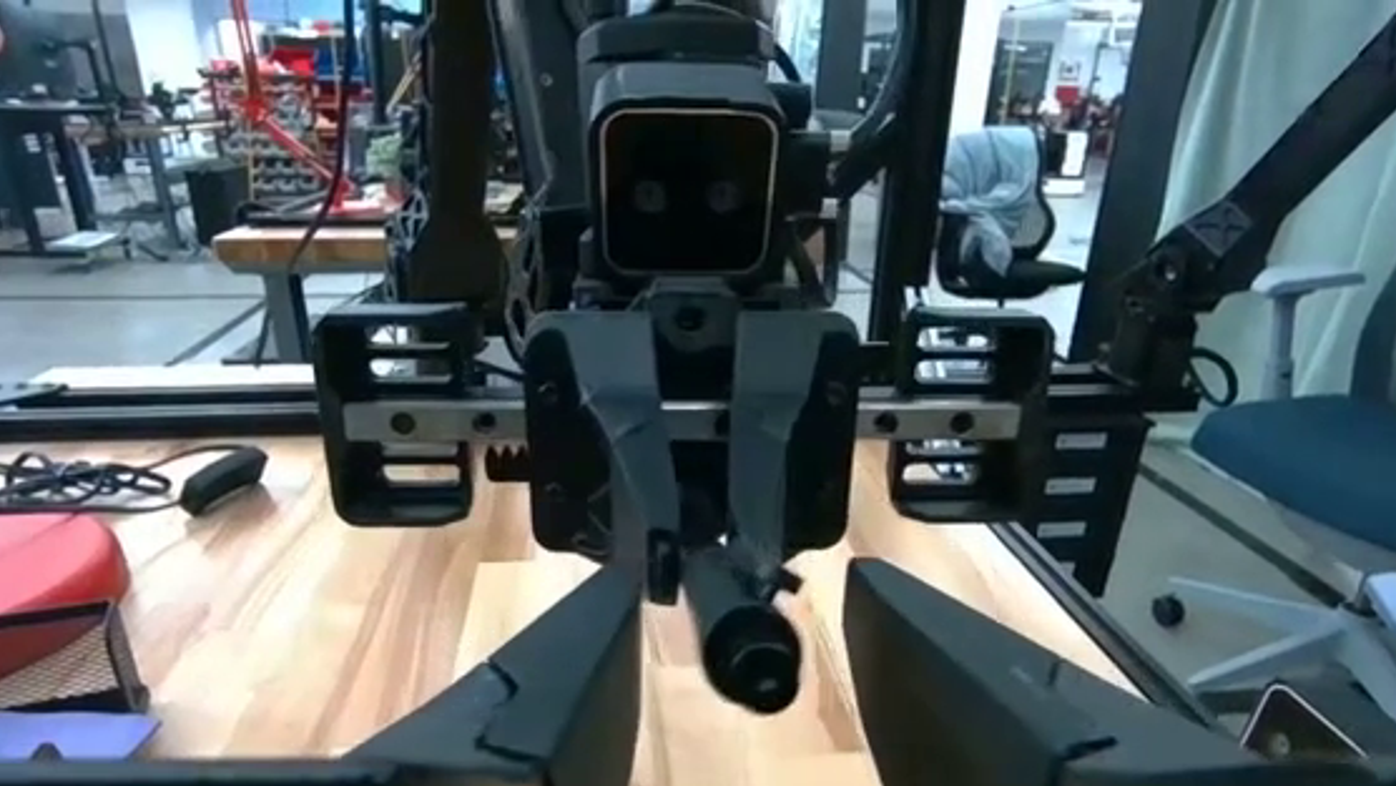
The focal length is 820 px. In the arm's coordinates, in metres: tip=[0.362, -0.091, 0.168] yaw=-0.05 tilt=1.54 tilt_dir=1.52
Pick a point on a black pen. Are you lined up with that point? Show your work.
Black pen: pixel (749, 651)
Spot straight below the gripper: (755, 610)
Gap right in the image: about -0.001 m
Gap up in the image: about -0.006 m
Image right, in the arm's axes = (cos(yaw), sin(yaw)) = (cos(-0.05), sin(-0.05)) = (0.999, -0.050)
Image up, in the arm's axes = (-sin(yaw), cos(yaw)) = (0.050, 0.999)
Move = gap right * image right + gap up * image up = -0.001 * (0.999, -0.050) + (-0.006) * (0.050, 0.999) = (-0.001, -0.006) m
Target = tip + move = (0.362, -0.091) + (-0.001, -0.006) = (0.361, -0.097) m
Distance to move = sqrt((-0.001)^2 + (-0.006)^2) = 0.006 m
Lined up (within 0.02 m)? 0.006 < 0.02, so yes
